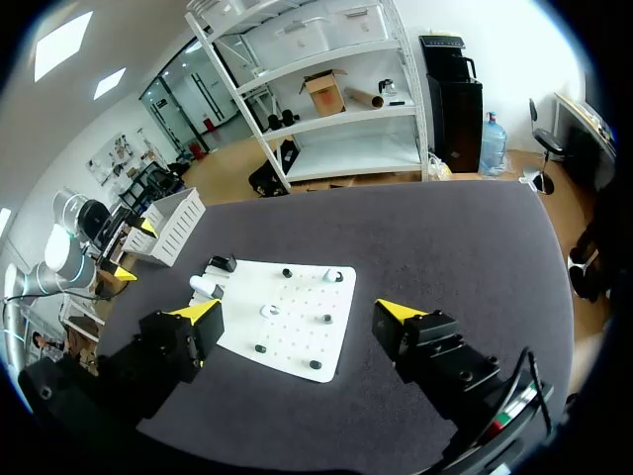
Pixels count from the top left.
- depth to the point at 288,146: 75.8 in
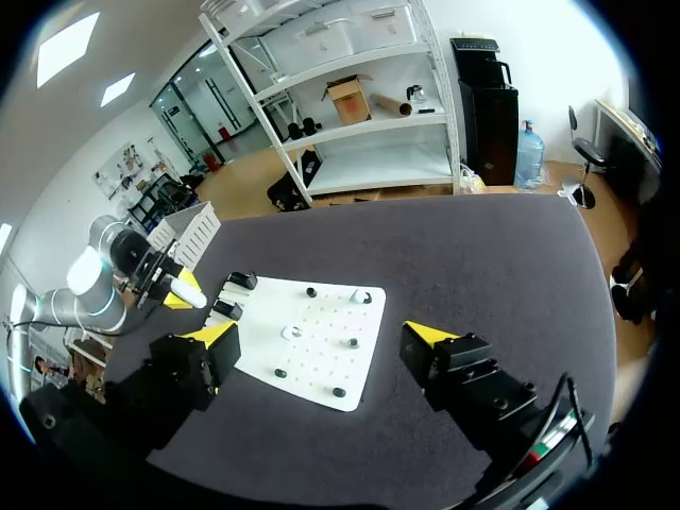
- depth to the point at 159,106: 111.9 in
